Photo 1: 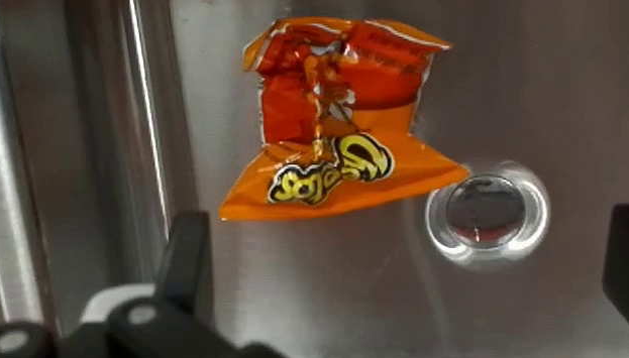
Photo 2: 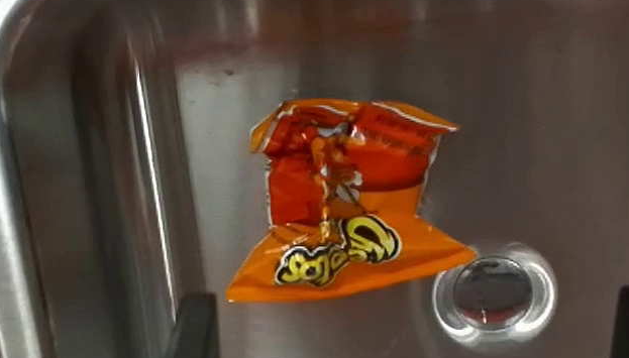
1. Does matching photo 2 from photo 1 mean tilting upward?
Yes
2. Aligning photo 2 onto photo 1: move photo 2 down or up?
Up
